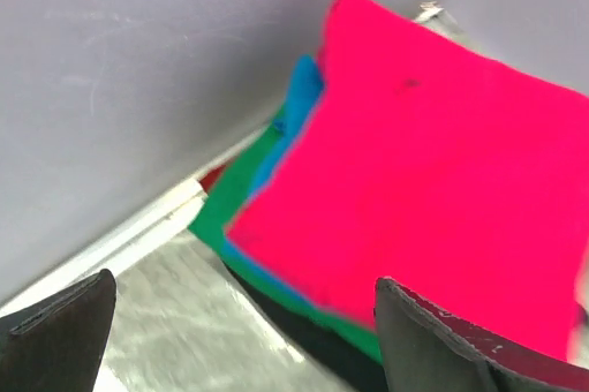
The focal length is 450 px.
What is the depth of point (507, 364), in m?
0.078
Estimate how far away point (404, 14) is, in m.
0.456
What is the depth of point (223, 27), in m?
0.290
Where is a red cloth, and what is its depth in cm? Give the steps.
Location: (466, 197)
Edge pixels: (304, 134), (585, 261)
Span in the image = √((585 - 304)² + (261 - 134)²) = 308 px
True span ≈ 19.4 cm
Depth = focal length · true span / span in the image = 450 · 19.4 / 308 = 28.3 cm
